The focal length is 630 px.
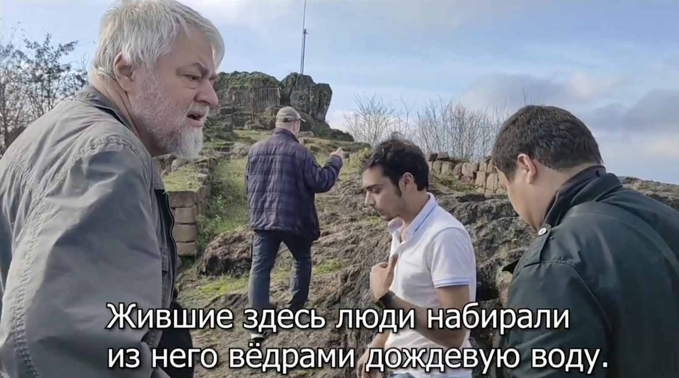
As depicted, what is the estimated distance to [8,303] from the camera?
1160mm

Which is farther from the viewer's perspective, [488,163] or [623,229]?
[488,163]

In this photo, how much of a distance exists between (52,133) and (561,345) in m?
1.26

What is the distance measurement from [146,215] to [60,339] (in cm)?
29

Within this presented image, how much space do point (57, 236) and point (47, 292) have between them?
105mm

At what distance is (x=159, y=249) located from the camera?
4.50ft

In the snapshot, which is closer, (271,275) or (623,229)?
(623,229)

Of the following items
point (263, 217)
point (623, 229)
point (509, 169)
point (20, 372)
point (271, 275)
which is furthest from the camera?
point (271, 275)

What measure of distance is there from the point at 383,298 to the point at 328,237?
216 inches

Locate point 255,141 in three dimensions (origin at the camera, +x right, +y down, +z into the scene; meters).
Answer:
(-2.67, -1.49, 19.84)

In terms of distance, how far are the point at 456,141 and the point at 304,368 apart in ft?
50.4

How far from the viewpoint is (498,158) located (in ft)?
6.33

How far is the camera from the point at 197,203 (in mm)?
9656

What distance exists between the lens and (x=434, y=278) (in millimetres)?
2506

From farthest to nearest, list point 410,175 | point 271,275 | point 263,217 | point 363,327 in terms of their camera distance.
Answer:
point 271,275
point 263,217
point 363,327
point 410,175

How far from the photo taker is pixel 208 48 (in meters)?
1.64

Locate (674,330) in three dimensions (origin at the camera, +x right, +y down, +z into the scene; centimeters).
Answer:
(79, 33, 148)

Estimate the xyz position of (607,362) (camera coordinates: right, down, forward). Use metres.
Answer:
(0.64, 0.41, 1.50)

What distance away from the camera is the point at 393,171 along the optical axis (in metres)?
2.88

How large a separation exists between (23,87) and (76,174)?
51.7 ft

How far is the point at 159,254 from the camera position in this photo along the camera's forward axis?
1310mm

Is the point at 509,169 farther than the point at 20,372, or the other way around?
the point at 509,169

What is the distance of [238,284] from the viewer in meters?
7.26
